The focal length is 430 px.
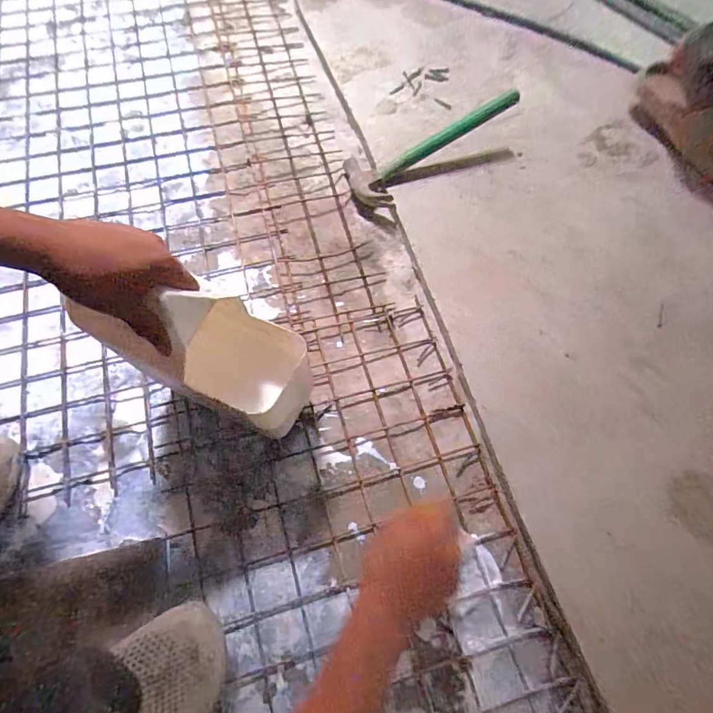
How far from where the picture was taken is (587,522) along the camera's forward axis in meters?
0.541

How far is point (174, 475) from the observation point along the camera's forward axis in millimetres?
569

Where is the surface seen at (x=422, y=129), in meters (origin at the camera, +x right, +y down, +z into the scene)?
(0.125, -0.430, 0.825)

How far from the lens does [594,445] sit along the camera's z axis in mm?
580

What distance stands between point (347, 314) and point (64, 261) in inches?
15.67

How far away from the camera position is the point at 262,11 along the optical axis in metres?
1.010

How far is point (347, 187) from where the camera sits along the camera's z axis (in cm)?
77.2

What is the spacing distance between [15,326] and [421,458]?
0.633 m

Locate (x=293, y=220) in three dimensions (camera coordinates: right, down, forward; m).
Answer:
(-0.106, -0.232, 0.741)

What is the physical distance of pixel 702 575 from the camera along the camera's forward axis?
0.517m

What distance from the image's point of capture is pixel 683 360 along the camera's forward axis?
2.077 feet

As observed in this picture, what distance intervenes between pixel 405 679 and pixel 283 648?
144 mm

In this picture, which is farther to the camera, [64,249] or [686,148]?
[686,148]

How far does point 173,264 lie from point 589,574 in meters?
0.578

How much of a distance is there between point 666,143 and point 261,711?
1148 millimetres

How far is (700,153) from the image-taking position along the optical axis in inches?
32.42

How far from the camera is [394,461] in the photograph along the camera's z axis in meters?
0.584

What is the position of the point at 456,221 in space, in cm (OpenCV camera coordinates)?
(17.0, -23.0, 73.6)

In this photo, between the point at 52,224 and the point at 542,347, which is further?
the point at 542,347

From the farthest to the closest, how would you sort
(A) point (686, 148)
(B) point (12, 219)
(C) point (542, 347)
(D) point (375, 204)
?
(A) point (686, 148), (D) point (375, 204), (C) point (542, 347), (B) point (12, 219)

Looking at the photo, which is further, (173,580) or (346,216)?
(346,216)

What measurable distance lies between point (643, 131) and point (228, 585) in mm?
1075

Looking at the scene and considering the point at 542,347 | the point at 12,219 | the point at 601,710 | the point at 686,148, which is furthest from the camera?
the point at 686,148
